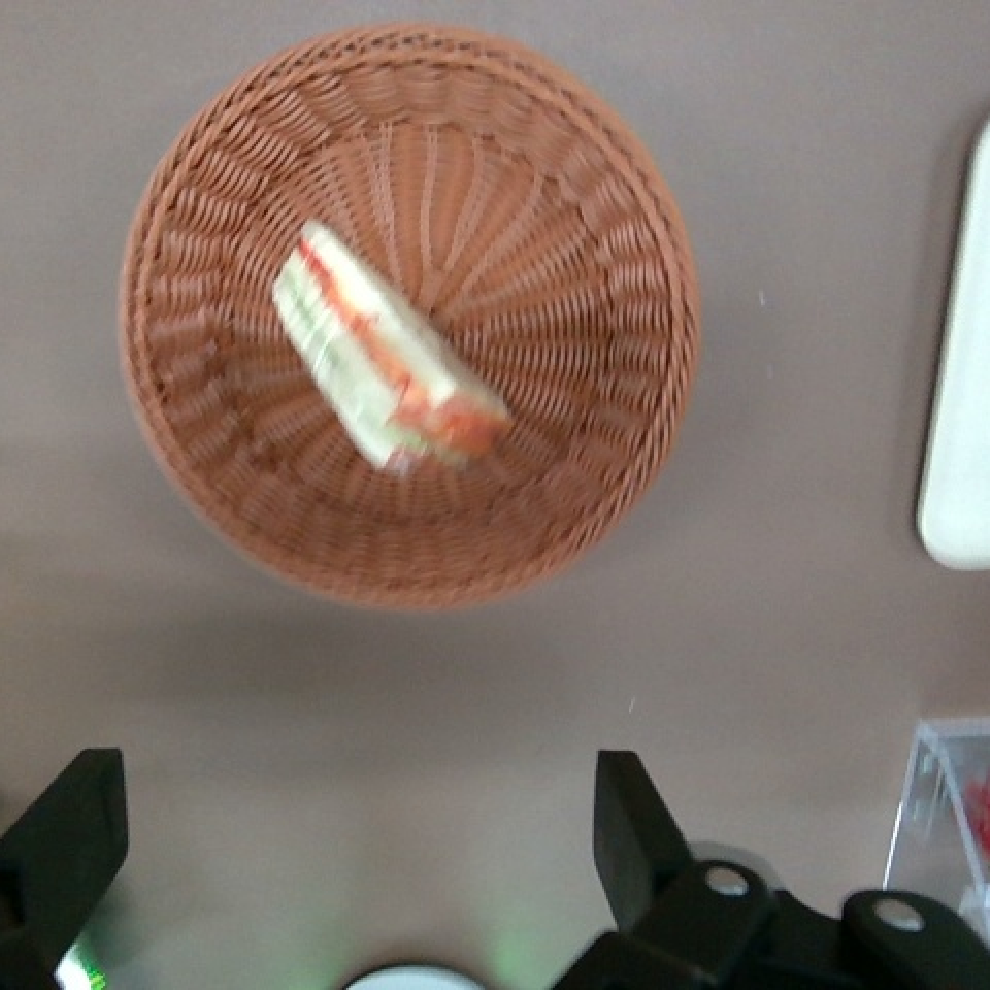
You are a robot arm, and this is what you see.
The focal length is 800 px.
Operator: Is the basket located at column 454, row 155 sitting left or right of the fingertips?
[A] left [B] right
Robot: [B]
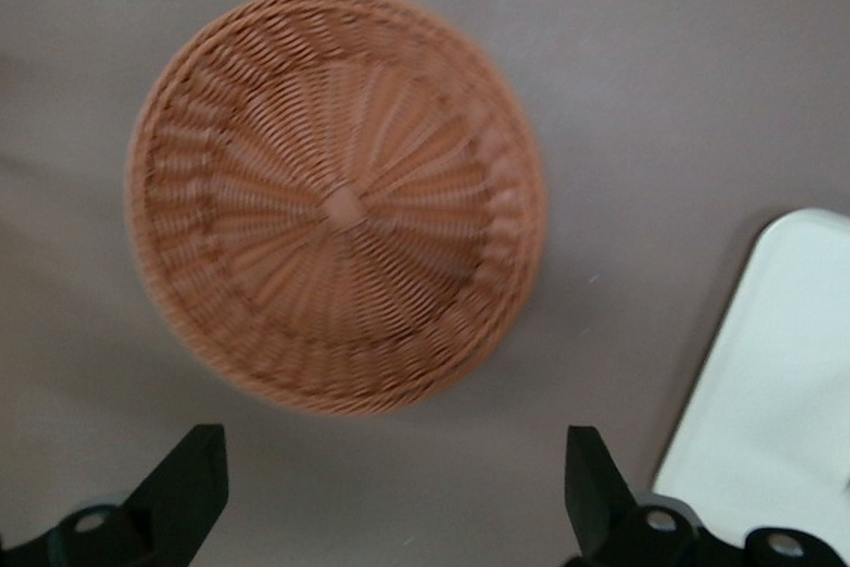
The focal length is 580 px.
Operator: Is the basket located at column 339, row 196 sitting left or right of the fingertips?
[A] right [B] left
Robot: [B]
